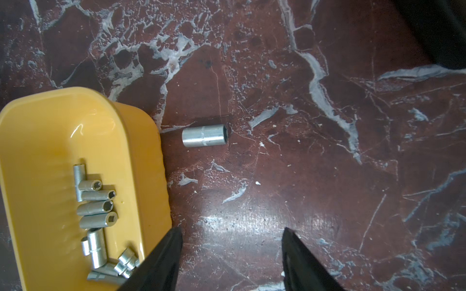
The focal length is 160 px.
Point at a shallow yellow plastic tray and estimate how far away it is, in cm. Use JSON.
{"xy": [63, 127], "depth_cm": 22.0}
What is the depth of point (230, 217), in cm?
19.2
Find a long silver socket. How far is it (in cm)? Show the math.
Position in the image: (97, 220)
Endpoints: (79, 224), (117, 218)
Apparent size = sqrt((117 - 79)^2 + (224 - 218)^2) = 38 px
Real size ≈ 5.3 cm
Depth = focal length * real size / apparent size = 160 * 5.3 / 38 = 22.3 cm
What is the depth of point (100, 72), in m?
0.211
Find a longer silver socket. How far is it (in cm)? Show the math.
Position in the image: (204, 135)
Endpoints: (182, 138), (226, 134)
Apparent size = sqrt((226 - 182)^2 + (138 - 134)^2) = 44 px
Real size ≈ 4.8 cm
Depth = focal length * real size / apparent size = 160 * 4.8 / 44 = 17.5 cm
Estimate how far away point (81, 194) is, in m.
0.223
